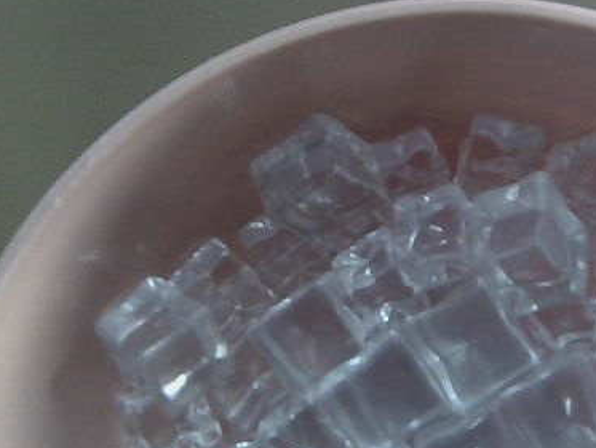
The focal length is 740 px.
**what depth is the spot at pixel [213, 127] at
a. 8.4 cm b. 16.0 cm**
b. 16.0 cm

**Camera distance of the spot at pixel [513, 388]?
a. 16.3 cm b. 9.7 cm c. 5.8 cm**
a. 16.3 cm

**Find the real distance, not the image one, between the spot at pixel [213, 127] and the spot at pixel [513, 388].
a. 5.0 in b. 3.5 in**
b. 3.5 in

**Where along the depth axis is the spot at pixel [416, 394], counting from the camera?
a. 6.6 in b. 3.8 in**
a. 6.6 in

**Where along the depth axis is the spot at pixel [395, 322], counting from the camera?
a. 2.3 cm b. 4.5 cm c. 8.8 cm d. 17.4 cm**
d. 17.4 cm

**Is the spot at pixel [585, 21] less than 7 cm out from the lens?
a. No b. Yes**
a. No

